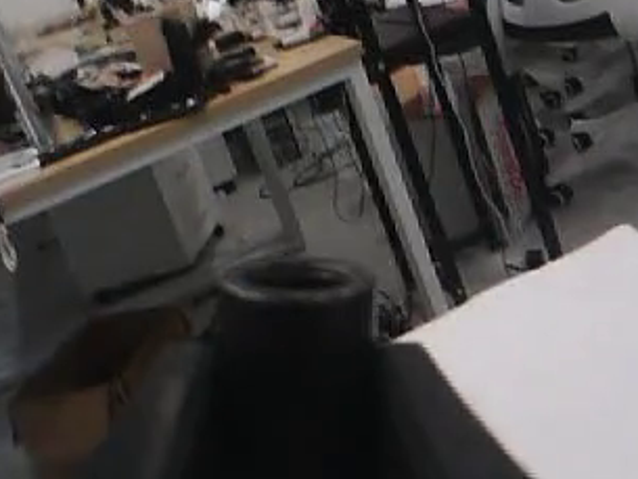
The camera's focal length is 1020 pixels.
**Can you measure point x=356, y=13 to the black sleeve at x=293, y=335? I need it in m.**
Close to 1.94 meters.

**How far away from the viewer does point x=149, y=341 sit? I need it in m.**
Looks like 2.18 meters.

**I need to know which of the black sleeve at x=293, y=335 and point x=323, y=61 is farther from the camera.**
Point x=323, y=61.

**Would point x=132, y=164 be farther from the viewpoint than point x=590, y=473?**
Yes.

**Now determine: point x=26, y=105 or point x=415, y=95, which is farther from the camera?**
Point x=415, y=95 is further.

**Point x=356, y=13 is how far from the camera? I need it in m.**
It's roughly 1.99 meters from the lens.

